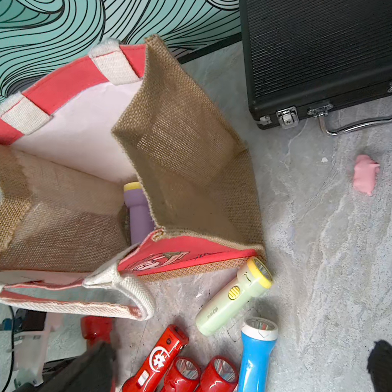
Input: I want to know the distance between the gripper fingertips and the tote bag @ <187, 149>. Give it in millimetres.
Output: 221 mm
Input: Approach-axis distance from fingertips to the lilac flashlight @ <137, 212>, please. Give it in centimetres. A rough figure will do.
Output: 30 cm
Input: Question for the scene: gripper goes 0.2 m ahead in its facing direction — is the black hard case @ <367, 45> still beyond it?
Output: yes
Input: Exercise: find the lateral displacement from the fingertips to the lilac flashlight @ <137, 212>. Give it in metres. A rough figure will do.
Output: 0.15 m to the left
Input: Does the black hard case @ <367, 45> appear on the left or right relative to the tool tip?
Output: right
